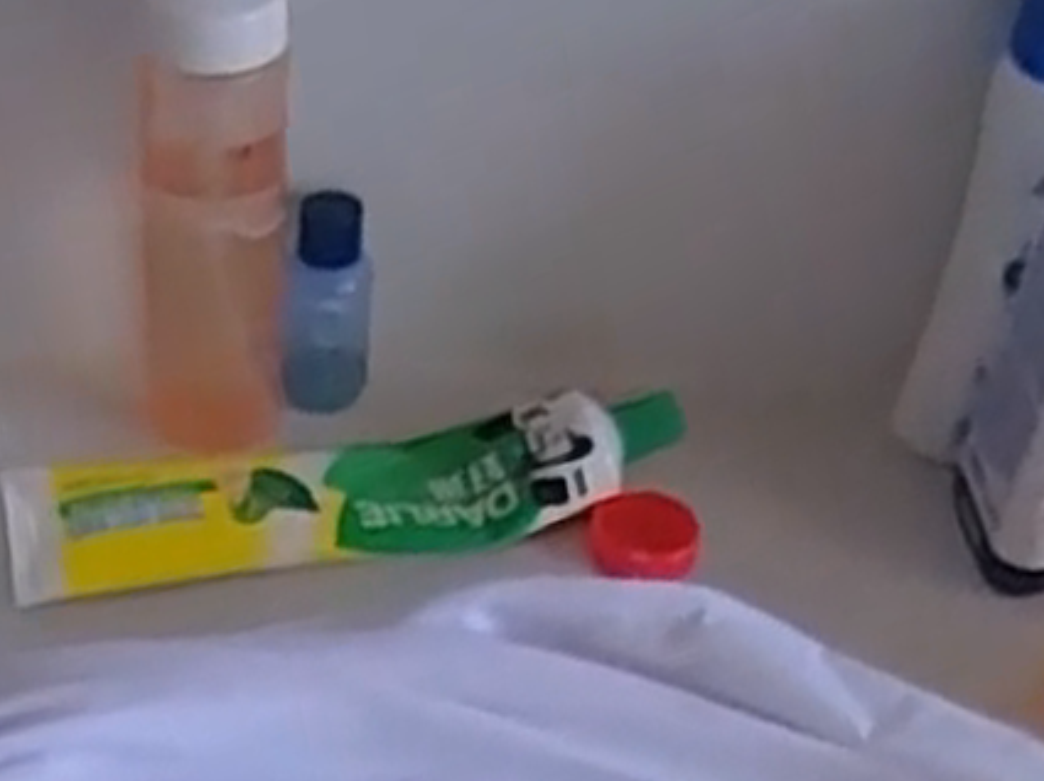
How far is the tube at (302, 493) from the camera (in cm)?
58.3
